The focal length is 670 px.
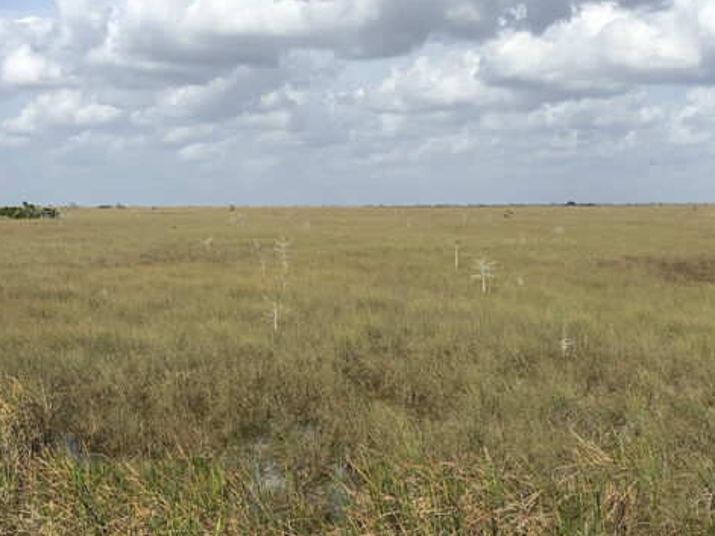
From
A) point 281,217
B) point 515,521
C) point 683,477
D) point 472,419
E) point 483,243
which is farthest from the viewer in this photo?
point 281,217

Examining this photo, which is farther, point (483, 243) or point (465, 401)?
point (483, 243)

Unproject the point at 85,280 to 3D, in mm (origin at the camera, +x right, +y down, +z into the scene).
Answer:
(-9268, 431, 22540)

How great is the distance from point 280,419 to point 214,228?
43.9 metres

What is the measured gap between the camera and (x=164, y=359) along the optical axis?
12447mm

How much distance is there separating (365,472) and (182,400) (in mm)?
5119

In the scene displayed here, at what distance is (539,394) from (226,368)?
17.7 ft

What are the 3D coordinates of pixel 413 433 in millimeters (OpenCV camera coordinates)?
(708, 2125, 8614)

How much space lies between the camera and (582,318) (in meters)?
15.5

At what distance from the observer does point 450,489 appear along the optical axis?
5.73 meters

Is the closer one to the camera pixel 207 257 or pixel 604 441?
pixel 604 441

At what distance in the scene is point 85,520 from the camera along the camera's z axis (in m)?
5.34

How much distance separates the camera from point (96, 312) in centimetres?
1690

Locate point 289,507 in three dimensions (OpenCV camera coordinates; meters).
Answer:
(-0.64, 2.23, 6.21)

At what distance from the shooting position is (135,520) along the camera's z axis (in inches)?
206

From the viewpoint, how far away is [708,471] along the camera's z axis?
7934 mm

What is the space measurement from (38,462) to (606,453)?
245 inches

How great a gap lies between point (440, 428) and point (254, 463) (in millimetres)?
2475

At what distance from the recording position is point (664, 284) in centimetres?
2143

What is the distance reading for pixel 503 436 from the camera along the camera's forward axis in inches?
339

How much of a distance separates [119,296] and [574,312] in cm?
1239

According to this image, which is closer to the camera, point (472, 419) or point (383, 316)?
point (472, 419)

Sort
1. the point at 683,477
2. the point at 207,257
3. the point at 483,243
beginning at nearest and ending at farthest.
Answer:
1. the point at 683,477
2. the point at 207,257
3. the point at 483,243
